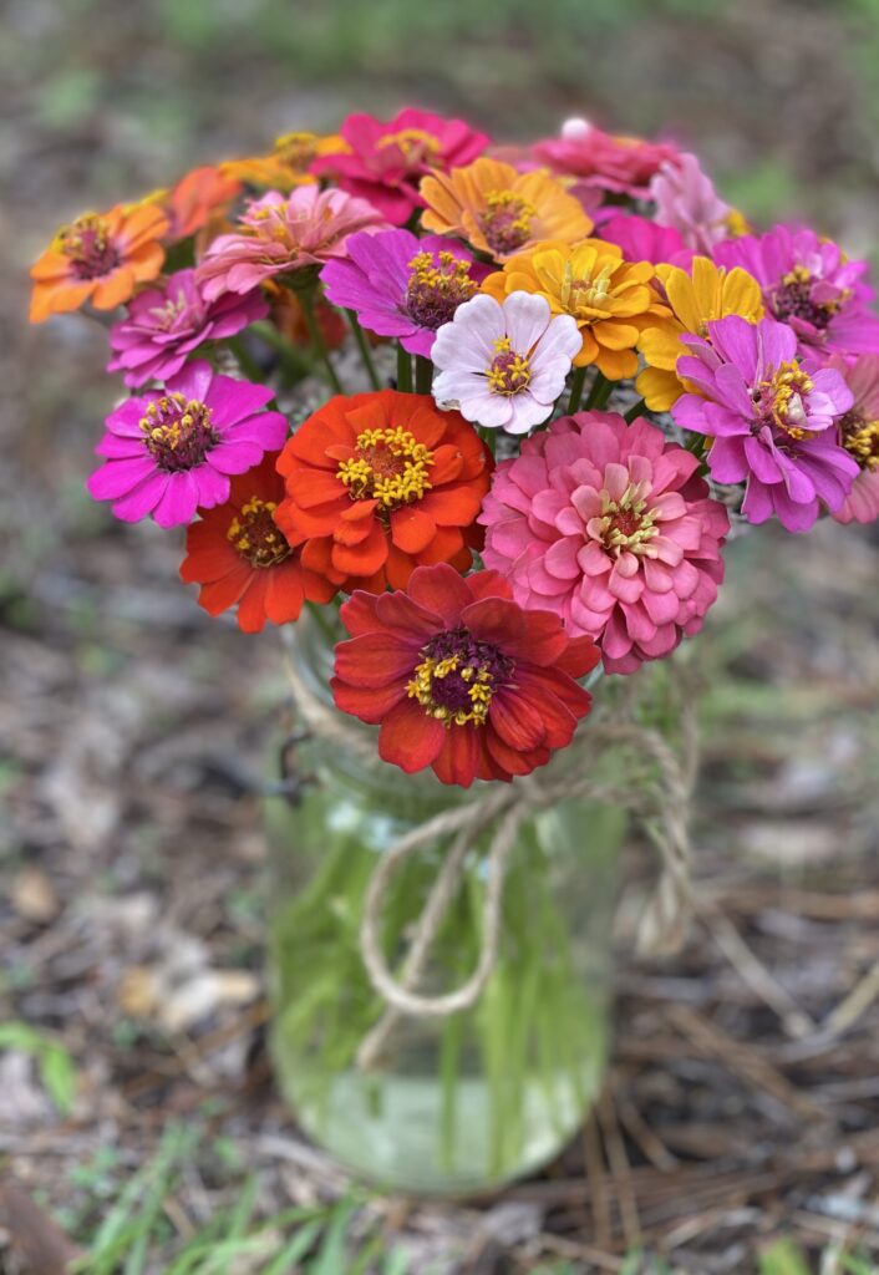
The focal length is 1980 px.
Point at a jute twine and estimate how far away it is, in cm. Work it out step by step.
Location: (504, 819)
Edge pixels: (362, 915), (695, 766)
Size in pixels = √((695 − 362)² + (915 − 766)²) = 365 px
True size ≈ 11.3 cm
Depth = focal length × true size ÷ size in pixels = 1980 × 11.3 ÷ 365 = 61.3 cm
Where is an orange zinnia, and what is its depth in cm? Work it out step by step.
Location: (382, 489)
Edge pixels: (275, 518), (489, 460)
Size in pixels = √((489 − 275)² + (518 − 460)²) = 222 px
True size ≈ 5.5 cm
Depth = focal length × true size ÷ size in pixels = 1980 × 5.5 ÷ 222 = 49.1 cm
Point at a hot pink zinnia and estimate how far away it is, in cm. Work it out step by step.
Location: (609, 534)
Edge pixels: (527, 440), (695, 631)
Size in pixels = √((695 − 527)² + (631 − 440)²) = 254 px
True size ≈ 6.2 cm
Depth = focal length × true size ÷ size in pixels = 1980 × 6.2 ÷ 254 = 48.3 cm
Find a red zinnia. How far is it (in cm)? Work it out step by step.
Location: (462, 676)
Edge pixels: (343, 643), (587, 711)
Size in pixels = √((587 − 343)² + (711 − 643)²) = 253 px
True size ≈ 6.2 cm
Depth = focal length × true size ÷ size in pixels = 1980 × 6.2 ÷ 253 = 48.5 cm
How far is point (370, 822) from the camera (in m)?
0.646
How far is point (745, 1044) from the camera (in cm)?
77.1
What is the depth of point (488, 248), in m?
0.513
